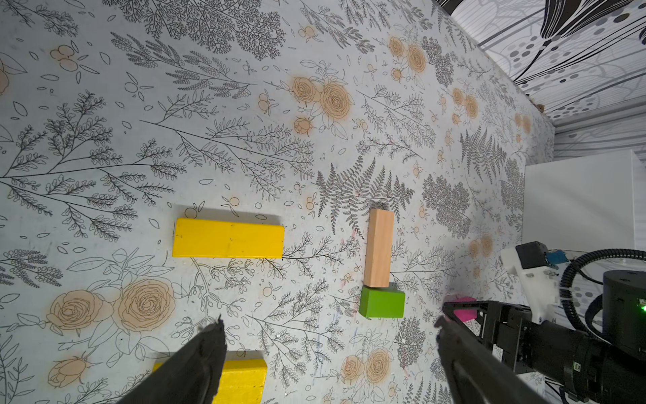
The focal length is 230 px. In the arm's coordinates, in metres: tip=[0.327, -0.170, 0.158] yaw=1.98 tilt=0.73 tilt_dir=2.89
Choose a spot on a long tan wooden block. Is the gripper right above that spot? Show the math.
Long tan wooden block: at (382, 217)
Where the gripper would land: (255, 271)
Gap right in the picture ≈ 0.147 m
Gap up in the picture ≈ 0.050 m
Picture right, in the arm's axes = (cos(yaw), sin(yaw)) = (cos(1.98), sin(1.98)) = (-0.398, 0.917)
Picture up, in the arm's axes = (-sin(yaw), cos(yaw)) = (-0.917, -0.398)
Move = gap right * picture right + gap up * picture up = 0.147 * (-0.398, 0.917) + 0.050 * (-0.917, -0.398) = (-0.104, 0.115) m
Target = tip + move = (0.327, -0.170) + (-0.104, 0.115) = (0.223, -0.055) m
Length of the move = sqrt((-0.104)^2 + 0.115^2) = 0.155 m
Lined up (within 0.02 m)? 0.155 >= 0.02, so no
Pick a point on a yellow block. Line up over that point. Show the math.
Yellow block: at (209, 239)
Where the gripper would land: (255, 271)
Gap right in the picture ≈ -0.040 m
Gap up in the picture ≈ 0.031 m
Picture right, in the arm's axes = (cos(yaw), sin(yaw)) = (cos(1.98), sin(1.98)) = (-0.398, 0.917)
Picture up, in the arm's axes = (-sin(yaw), cos(yaw)) = (-0.917, -0.398)
Move = gap right * picture right + gap up * picture up = -0.040 * (-0.398, 0.917) + 0.031 * (-0.917, -0.398) = (-0.013, -0.049) m
Target = tip + move = (0.327, -0.170) + (-0.013, -0.049) = (0.314, -0.219) m
Length of the move = sqrt((-0.013)^2 + (-0.049)^2) = 0.051 m
Lined up before moving (within 0.02 m)? 0.051 >= 0.02, so no
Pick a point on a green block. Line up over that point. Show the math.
Green block: at (382, 300)
Where the gripper would land: (255, 271)
Gap right in the picture ≈ 0.146 m
Gap up in the picture ≈ -0.043 m
Picture right, in the arm's axes = (cos(yaw), sin(yaw)) = (cos(1.98), sin(1.98)) = (-0.398, 0.917)
Picture up, in the arm's axes = (-sin(yaw), cos(yaw)) = (-0.917, -0.398)
Move = gap right * picture right + gap up * picture up = 0.146 * (-0.398, 0.917) + (-0.043) * (-0.917, -0.398) = (-0.019, 0.151) m
Target = tip + move = (0.327, -0.170) + (-0.019, 0.151) = (0.308, -0.019) m
Length of the move = sqrt((-0.019)^2 + 0.151^2) = 0.152 m
Lined up before moving (within 0.02 m)? 0.152 >= 0.02, so no
